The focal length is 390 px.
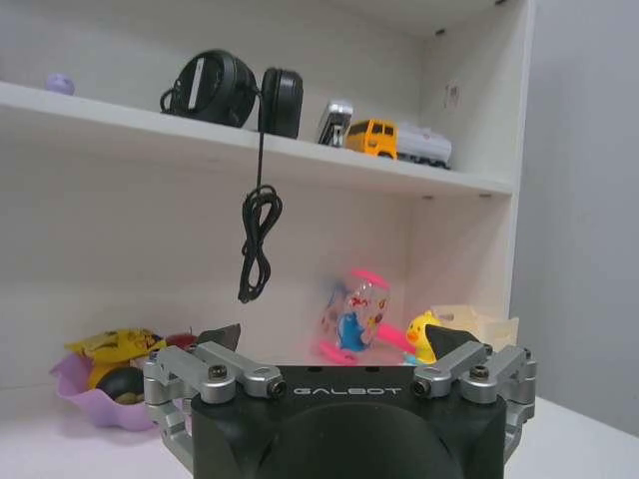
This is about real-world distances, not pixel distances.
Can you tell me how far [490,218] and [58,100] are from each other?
0.648m

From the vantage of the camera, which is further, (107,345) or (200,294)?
(200,294)

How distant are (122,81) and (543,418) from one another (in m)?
0.772

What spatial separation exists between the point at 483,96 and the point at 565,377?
0.582 meters

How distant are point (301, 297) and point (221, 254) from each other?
175 mm

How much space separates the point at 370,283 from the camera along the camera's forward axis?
0.719 meters

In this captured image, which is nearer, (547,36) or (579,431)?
(579,431)

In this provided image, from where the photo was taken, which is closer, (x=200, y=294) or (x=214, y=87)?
(x=214, y=87)

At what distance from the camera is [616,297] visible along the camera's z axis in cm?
73.2

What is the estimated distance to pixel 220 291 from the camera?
2.159 feet

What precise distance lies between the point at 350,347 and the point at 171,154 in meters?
0.424

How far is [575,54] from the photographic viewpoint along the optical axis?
79.2 centimetres

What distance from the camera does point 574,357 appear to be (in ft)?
2.537

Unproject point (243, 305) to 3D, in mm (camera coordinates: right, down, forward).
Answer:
(-124, 110, 680)

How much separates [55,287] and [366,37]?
2.292 ft

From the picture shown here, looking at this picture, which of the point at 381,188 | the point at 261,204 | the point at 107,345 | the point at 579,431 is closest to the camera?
the point at 261,204

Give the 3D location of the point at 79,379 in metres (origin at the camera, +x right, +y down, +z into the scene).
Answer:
(-0.289, 0.168, 0.477)

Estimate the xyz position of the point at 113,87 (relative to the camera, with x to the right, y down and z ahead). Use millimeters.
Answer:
(-290, -224, 559)

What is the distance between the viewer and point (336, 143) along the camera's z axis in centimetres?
56.0

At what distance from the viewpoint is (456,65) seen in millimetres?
771

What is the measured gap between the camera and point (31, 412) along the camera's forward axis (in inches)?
18.31

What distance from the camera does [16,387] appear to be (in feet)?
1.726

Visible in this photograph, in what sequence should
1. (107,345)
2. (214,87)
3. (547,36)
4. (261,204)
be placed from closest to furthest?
(261,204) → (214,87) → (107,345) → (547,36)
